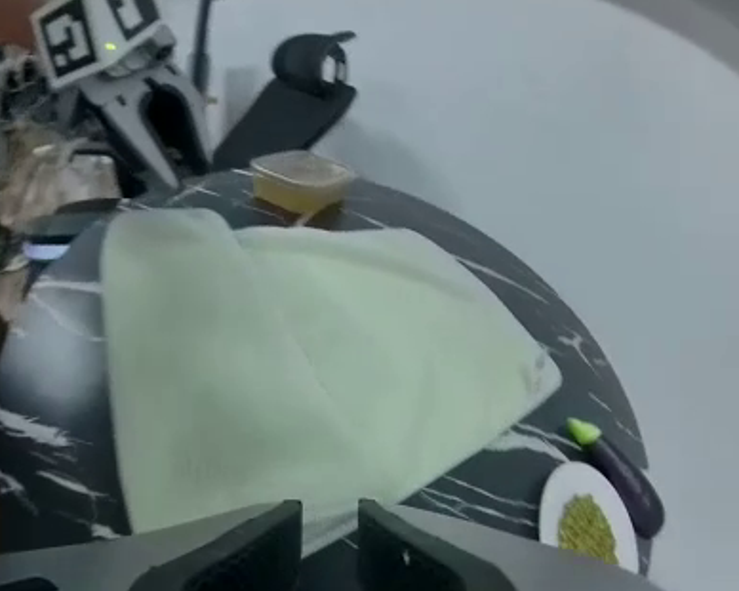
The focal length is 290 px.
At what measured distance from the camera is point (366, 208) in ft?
1.67

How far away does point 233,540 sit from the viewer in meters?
0.06

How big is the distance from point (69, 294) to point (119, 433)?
160mm

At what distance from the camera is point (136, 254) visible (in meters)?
0.24

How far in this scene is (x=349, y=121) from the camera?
951mm

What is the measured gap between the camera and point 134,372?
15.7 centimetres

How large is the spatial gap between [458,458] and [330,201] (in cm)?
40.1

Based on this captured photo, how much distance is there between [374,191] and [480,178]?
1.109 ft

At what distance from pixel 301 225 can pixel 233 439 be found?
0.995 feet

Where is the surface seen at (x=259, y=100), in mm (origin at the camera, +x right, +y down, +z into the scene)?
(-315, -631, 819)

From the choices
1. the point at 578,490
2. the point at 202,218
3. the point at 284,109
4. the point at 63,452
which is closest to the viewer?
the point at 63,452

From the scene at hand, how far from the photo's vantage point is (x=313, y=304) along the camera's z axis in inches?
10.78

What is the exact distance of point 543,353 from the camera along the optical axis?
0.36 metres

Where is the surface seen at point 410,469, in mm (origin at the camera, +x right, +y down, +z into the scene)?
(32, 120, 178)

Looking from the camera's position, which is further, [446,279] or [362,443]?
[446,279]

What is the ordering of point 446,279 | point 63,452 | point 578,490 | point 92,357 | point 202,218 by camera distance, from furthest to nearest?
point 446,279
point 202,218
point 578,490
point 92,357
point 63,452

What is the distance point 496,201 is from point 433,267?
457 mm

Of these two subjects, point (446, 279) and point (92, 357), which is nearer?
point (92, 357)

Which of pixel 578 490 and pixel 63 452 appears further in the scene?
pixel 578 490

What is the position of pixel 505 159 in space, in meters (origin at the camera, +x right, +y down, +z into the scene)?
(0.340, -0.346, 0.699)

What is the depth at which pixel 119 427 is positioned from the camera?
0.411 ft

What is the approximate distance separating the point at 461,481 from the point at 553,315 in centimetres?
39.0

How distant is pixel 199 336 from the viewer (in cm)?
20.0
